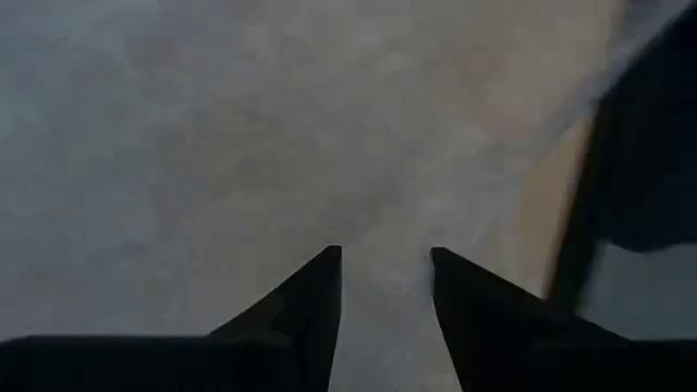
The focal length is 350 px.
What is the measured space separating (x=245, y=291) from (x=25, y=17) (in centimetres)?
10.6

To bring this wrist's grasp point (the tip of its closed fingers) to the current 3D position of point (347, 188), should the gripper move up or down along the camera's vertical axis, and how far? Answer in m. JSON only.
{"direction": "up", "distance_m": 0.023}

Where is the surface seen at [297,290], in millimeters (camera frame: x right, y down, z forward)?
(-11, 19, 74)

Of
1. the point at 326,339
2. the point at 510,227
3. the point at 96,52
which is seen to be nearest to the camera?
the point at 326,339

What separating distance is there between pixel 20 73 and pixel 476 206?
15.5 cm

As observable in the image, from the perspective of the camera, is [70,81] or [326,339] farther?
[70,81]

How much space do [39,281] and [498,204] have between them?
6.62 inches

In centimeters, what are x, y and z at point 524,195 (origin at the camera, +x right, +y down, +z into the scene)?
(6.8, -0.2, 13.8)

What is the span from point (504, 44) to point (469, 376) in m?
0.106

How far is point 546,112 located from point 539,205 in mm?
36

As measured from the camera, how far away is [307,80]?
11.5 centimetres

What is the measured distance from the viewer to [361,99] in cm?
11.9

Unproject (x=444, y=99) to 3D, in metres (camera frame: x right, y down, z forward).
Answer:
(0.033, -0.035, 0.123)

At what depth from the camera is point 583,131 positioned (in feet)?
0.439

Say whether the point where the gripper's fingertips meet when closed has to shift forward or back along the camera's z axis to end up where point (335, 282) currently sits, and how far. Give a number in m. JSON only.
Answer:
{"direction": "back", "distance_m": 0.023}

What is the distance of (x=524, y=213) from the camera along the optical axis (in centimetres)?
14.1

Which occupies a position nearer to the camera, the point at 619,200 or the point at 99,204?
the point at 99,204

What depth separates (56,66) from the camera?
0.104m

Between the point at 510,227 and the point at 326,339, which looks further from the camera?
the point at 510,227

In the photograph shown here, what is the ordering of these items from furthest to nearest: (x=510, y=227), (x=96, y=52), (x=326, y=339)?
1. (x=510, y=227)
2. (x=96, y=52)
3. (x=326, y=339)

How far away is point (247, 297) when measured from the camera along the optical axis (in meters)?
0.133

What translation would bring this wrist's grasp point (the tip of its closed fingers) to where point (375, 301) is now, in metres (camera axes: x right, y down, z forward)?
(-0.001, 0.022, 0.032)

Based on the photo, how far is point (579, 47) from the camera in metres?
0.125

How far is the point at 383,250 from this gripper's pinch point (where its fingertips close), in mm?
26

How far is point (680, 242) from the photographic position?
156 millimetres

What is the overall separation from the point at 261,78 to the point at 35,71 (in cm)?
6.6

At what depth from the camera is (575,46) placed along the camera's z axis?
0.124 metres
